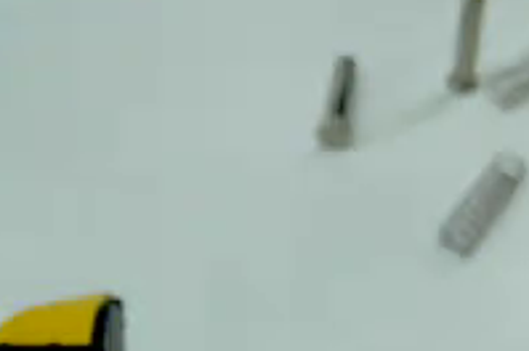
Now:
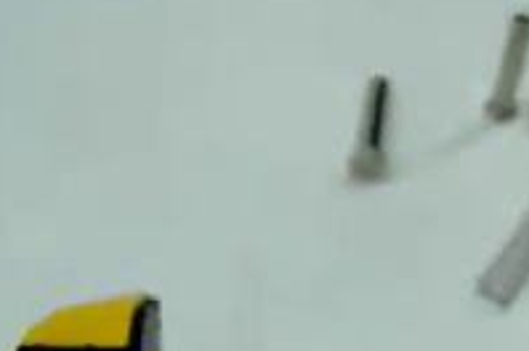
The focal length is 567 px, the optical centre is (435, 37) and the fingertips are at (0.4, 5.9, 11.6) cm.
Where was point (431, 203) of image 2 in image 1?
[395, 167]
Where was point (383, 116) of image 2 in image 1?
[349, 90]
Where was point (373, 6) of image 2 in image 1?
[337, 3]
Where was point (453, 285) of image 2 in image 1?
[414, 239]
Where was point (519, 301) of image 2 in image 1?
[480, 251]
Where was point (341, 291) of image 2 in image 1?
[309, 249]
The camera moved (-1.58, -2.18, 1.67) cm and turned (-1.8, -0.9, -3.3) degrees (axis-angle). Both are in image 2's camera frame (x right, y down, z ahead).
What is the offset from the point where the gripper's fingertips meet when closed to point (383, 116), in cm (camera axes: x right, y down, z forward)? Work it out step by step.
Same point in image 1: (349, 90)
Lens distortion: small
Corrected for the turn = (349, 90) rotated by (1.8, 0.9, 3.3) degrees = (356, 67)
Disparity in y = 67 - 116 = -49 px
Pixels from centre = 67 - 37 = 30 px
Depth = (focal length × move down - pixels from centre × move ahead) / disparity = (567 × (-2.18) - 30 × 1.67) / (-49) = (-1236.06 - 50.1) / (-49) = -1286.16 / (-49) = 26.2 cm
Right of the camera = (x - centre x) × depth / focal length = (383 - 435) × 26.2 / 567 = -2.4 cm
Down from the camera = (y - centre y) × depth / focal length = (116 - 37) × 26.2 / 567 = 3.7 cm
From the fingertips = (right, down, depth) - fingertips = (-2.4, 3.7, 26.2) - (0.4, 5.9, 11.6) = (-2.8, -2.2, 14.6) cm
Would the fingertips close on that exact spot? no
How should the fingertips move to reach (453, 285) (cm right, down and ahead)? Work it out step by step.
Same point in image 1: (414, 239)
Lens distortion: too large to triangulate
Depth by eye ≈ 20.6 cm
Right of the camera ≈ 0.7 cm
Down from the camera ≈ 9.7 cm
From the fingertips = (right, down, depth) - fingertips = (0.7, 9.7, 20.6) - (0.4, 5.9, 11.6) = (0.3, 3.8, 9.0) cm
Would the fingertips close on that exact spot? no
